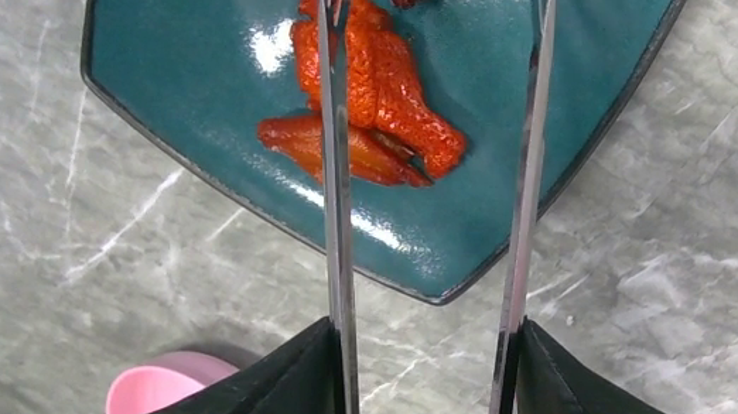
- Operator check: the teal plate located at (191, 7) left or right of TCP?
- Confirmed: left.
- Tell me the along-axis distance from the gripper's tips to the teal plate. Report lengths in cm. Round it.
- 12 centimeters.
